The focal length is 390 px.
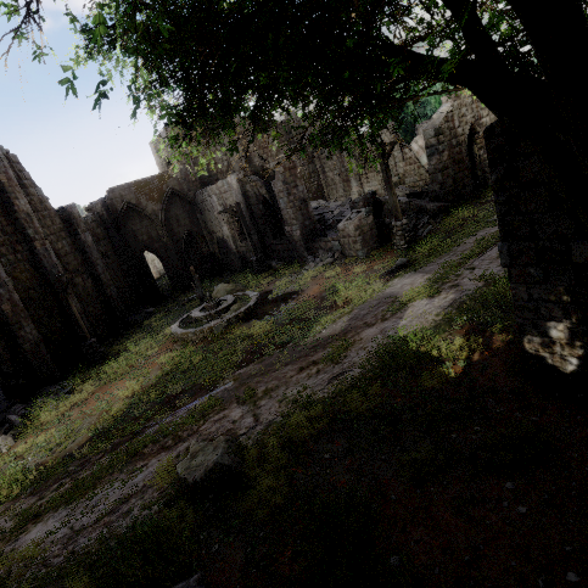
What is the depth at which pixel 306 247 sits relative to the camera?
22586 mm

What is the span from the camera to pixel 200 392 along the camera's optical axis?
11648 millimetres

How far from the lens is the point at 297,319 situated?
567 inches

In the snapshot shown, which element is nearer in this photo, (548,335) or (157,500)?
(548,335)

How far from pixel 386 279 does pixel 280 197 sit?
32.4 ft

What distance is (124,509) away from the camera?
7885 mm

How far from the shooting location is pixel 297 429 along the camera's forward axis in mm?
8115

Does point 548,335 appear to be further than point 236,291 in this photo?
No

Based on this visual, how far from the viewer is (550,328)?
22.4 feet

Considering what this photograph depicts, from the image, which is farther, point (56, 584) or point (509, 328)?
point (509, 328)

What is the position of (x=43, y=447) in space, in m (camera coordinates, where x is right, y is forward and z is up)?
(-7.66, 11.86, -4.67)

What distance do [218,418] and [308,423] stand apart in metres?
2.65

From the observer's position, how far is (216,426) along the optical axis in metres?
9.57

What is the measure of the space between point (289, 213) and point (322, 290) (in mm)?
7444

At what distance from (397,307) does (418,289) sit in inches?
57.8

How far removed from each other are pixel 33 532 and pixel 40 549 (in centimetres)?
99

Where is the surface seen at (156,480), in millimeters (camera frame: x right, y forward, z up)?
(-2842, 8106, -3830)

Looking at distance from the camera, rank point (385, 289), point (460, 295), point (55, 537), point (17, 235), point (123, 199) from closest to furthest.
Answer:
point (55, 537), point (460, 295), point (385, 289), point (17, 235), point (123, 199)

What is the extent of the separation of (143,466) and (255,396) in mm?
3055

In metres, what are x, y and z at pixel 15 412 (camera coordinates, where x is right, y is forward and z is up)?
(-10.92, 15.11, -4.60)

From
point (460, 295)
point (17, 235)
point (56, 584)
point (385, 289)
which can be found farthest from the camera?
point (17, 235)

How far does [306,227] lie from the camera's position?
22.5m

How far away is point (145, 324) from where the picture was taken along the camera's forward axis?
2368 centimetres
